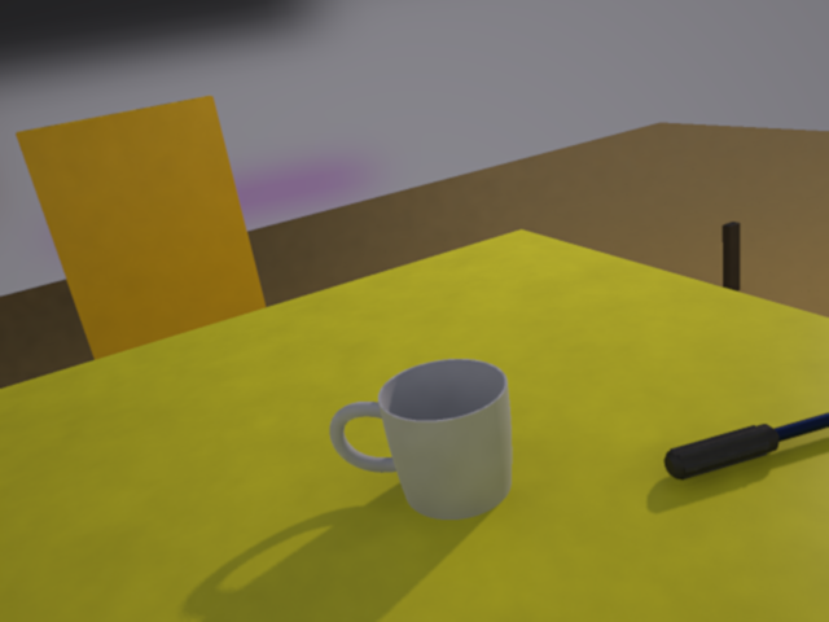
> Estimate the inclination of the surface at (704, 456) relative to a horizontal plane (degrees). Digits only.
53
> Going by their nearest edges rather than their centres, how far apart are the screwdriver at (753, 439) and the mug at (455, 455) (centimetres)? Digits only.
9.6
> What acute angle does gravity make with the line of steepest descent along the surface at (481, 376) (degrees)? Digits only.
1
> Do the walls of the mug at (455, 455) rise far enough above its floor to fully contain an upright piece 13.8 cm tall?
Nope.
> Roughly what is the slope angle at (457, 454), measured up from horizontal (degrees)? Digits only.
87
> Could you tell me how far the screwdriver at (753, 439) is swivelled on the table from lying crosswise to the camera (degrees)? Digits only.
14
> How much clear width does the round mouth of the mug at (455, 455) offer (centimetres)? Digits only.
8.0
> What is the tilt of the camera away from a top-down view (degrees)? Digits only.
69
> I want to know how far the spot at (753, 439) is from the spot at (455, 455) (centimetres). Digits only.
19.1
